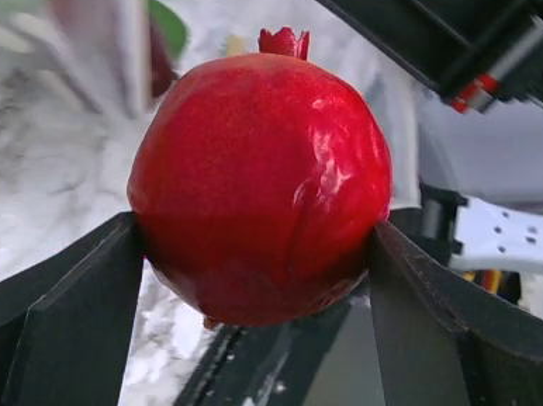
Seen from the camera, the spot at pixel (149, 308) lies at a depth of 44.8 cm.
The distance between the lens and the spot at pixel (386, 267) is 12.1 cm.
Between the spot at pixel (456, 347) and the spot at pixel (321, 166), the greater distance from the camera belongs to the spot at pixel (321, 166).
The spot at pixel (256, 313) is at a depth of 13.6 cm.
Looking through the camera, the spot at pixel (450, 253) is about 51.5 cm away.
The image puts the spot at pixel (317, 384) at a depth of 60.8 cm.
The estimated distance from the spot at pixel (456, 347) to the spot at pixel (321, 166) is 5.7 cm.
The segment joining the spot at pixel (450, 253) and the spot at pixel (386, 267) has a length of 42.0 cm.
